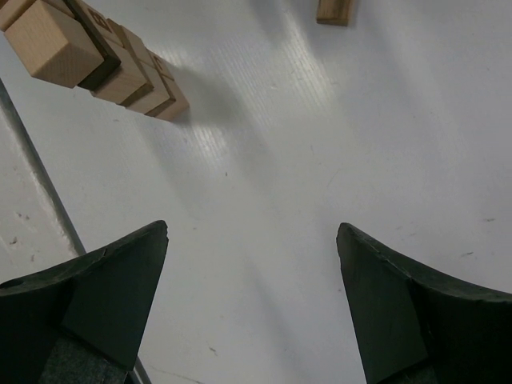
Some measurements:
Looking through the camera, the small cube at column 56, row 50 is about 0.17 m away.
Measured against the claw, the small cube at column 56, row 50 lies left.
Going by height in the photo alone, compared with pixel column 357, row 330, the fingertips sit higher.
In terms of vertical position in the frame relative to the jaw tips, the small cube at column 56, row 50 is further up.
